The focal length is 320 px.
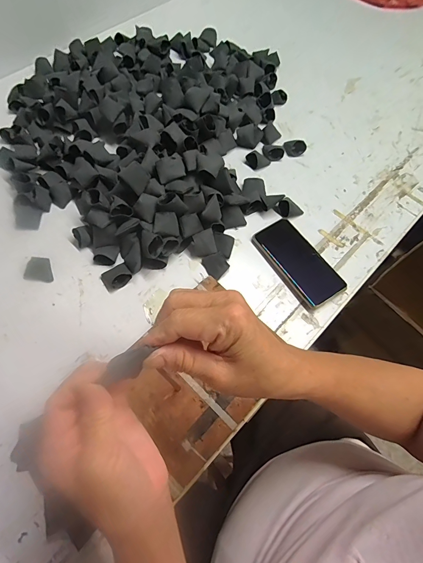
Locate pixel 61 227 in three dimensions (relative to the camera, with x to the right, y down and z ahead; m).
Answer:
(-0.259, -0.093, 0.545)

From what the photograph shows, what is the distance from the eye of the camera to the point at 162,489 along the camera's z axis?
0.225 m

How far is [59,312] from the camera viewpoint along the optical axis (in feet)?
1.573

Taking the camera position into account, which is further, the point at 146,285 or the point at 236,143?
the point at 236,143

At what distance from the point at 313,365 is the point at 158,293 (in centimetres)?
30.3

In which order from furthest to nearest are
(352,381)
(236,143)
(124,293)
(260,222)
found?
(236,143) > (260,222) > (124,293) > (352,381)

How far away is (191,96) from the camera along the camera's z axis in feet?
1.920

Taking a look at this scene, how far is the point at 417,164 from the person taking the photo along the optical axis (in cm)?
63.2

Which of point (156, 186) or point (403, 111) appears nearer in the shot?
point (156, 186)

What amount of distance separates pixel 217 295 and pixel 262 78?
67.7 centimetres

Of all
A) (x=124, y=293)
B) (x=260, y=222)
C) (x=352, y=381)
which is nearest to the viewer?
(x=352, y=381)

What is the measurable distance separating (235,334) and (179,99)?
542 millimetres

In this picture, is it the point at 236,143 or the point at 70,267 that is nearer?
the point at 70,267

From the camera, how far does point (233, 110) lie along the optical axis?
0.639m

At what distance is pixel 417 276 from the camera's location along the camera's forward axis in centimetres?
109.9

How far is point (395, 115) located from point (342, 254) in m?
0.393

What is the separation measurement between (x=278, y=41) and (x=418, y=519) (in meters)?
0.985

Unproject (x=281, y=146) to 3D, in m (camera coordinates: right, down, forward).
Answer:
(0.140, -0.273, 0.636)

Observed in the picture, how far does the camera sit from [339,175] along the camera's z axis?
2.054 ft

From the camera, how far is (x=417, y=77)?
745 mm

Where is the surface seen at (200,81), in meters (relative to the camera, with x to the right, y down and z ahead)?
(-0.023, -0.407, 0.641)

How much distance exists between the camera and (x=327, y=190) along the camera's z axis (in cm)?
60.4

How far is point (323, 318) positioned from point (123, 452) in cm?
36.8
